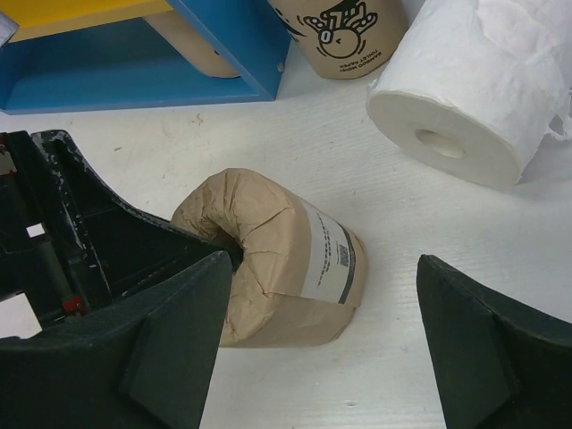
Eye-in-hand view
(1) Robot, how far forward along the gripper's axis is the printed tan roll located at 300,276 from your fingertips? Reply in plain English.
Solution: Looks like 3.1 cm.
(2) Forward gap along the tool axis between gripper tips and the white roll located at 471,93? Reply in plain English.
Solution: Approximately 9.8 cm.
(3) Find the left/right offset of the printed tan roll located at 300,276 relative to the tips of the gripper. Reply in plain English.
Solution: Roughly 1.4 cm to the left.
(4) left or right for the white roll located at 471,93
Reply in plain English.
Solution: Right.
